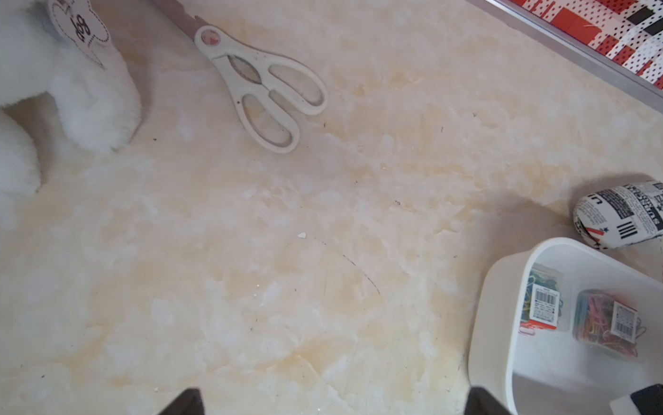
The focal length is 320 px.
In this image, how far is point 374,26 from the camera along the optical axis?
348 millimetres

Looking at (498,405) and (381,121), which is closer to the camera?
(498,405)

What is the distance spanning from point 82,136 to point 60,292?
0.351 feet

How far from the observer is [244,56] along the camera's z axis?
0.30 m

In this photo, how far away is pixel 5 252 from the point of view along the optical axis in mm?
226

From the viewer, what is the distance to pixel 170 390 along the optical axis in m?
0.23

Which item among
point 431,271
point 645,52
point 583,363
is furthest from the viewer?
point 645,52

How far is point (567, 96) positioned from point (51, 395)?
1.909 feet

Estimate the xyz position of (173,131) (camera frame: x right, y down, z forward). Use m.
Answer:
(-0.133, -0.059, 0.272)

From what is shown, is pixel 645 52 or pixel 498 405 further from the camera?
pixel 645 52

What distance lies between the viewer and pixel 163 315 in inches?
9.54

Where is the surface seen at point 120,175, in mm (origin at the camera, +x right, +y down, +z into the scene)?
(-167, -23, 255)

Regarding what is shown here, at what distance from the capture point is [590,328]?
13.00 inches

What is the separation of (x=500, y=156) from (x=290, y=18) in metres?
0.26

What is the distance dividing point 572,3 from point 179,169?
52.4 centimetres

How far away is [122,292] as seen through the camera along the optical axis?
9.39 inches

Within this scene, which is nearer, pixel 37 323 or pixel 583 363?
pixel 37 323

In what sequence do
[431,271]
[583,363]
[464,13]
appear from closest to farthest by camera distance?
[431,271], [583,363], [464,13]

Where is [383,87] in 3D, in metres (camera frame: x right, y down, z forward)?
(0.054, -0.115, 0.336)

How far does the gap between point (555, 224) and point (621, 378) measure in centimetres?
17.0

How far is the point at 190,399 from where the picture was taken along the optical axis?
0.284ft

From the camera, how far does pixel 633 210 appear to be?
0.35m

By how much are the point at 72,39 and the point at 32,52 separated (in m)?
0.02
